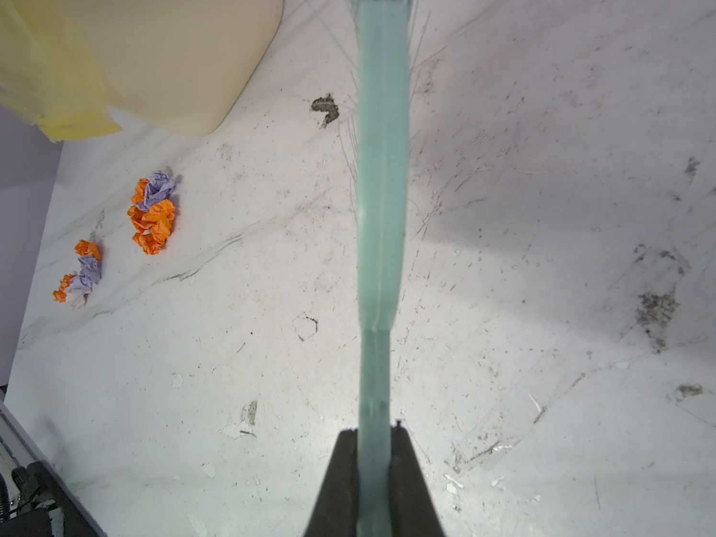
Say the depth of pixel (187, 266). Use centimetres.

33.9 cm

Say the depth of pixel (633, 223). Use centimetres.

16.2 cm

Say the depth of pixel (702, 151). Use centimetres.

15.1 cm

